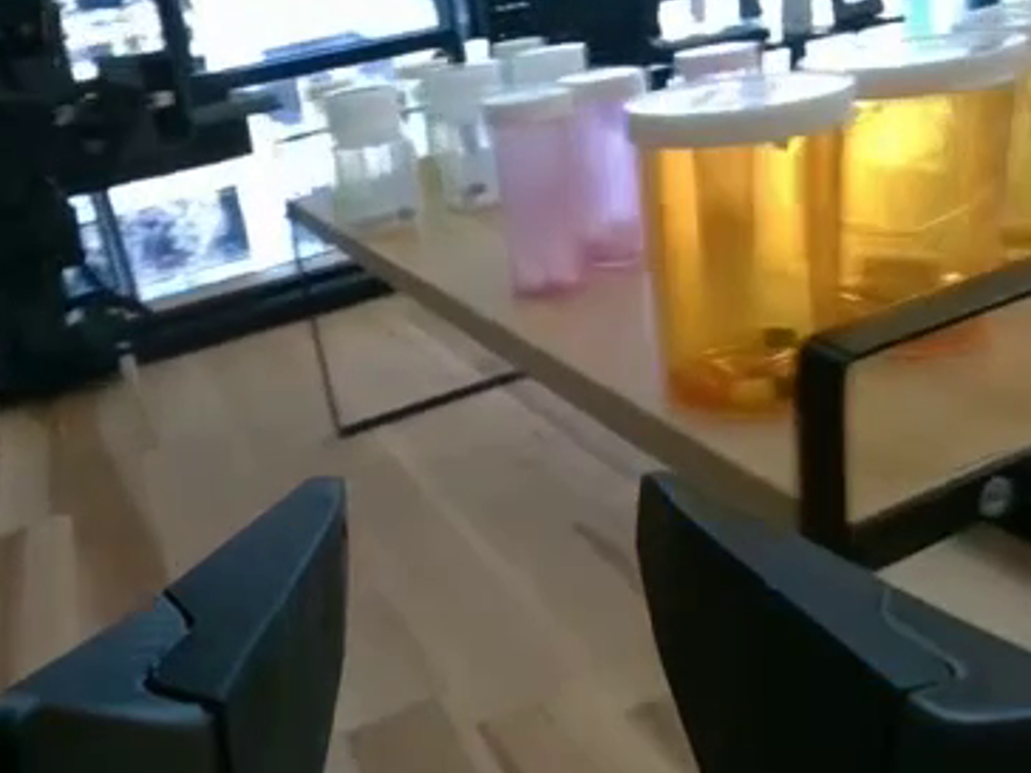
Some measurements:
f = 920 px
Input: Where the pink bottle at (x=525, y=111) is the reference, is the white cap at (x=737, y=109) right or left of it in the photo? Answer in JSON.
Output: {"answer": "right"}
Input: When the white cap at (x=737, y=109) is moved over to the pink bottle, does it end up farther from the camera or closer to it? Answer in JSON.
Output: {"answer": "farther"}
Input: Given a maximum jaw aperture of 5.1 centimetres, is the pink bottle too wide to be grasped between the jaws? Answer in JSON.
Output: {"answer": false}
